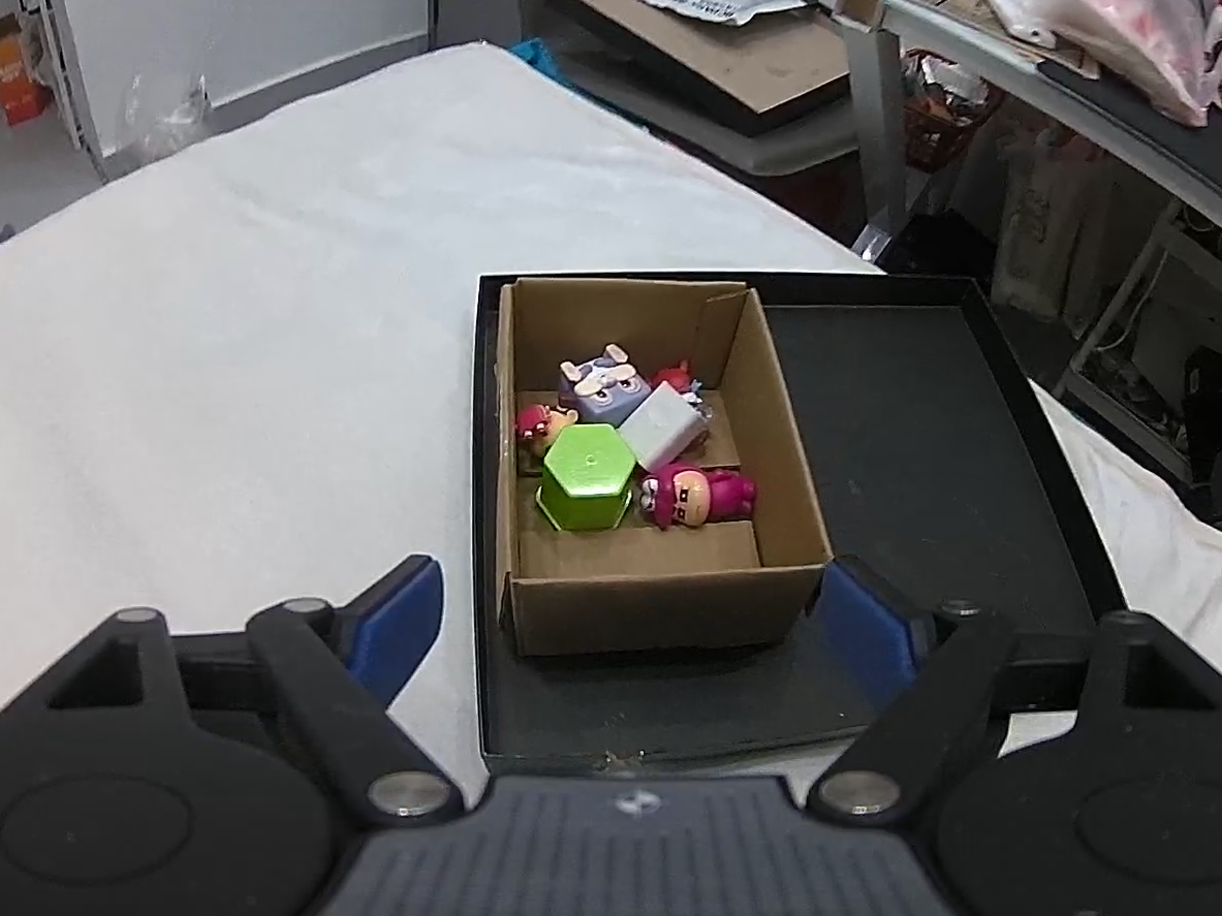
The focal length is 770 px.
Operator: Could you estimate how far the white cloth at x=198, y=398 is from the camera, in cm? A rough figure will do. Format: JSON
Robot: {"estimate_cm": 46}
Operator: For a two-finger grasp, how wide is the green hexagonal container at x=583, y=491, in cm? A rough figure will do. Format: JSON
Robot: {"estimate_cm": 4}
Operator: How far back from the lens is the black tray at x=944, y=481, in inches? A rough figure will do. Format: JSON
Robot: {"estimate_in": 19}
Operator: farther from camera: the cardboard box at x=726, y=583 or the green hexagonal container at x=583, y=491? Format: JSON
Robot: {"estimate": "green hexagonal container"}
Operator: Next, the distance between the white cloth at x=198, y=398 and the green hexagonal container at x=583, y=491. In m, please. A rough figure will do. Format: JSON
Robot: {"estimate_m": 0.28}
